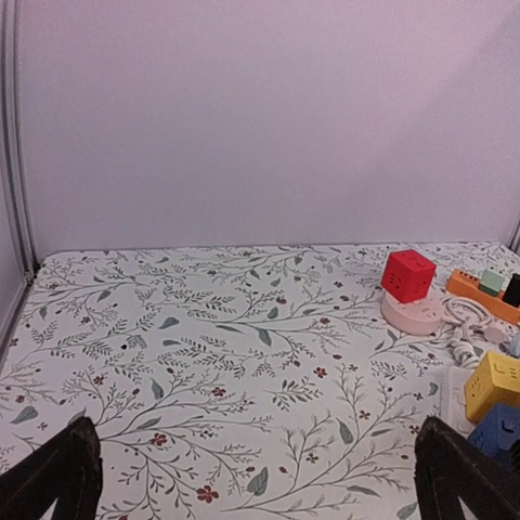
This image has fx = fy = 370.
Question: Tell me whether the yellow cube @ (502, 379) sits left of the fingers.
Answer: nope

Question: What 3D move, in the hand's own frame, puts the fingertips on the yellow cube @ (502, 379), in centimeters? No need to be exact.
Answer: 26 cm right, 16 cm down and 17 cm forward

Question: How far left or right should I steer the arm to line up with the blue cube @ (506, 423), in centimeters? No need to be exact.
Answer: 23 cm right

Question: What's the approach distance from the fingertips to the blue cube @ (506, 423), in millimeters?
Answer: about 112 mm

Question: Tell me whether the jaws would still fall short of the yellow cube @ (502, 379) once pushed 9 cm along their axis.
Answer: yep

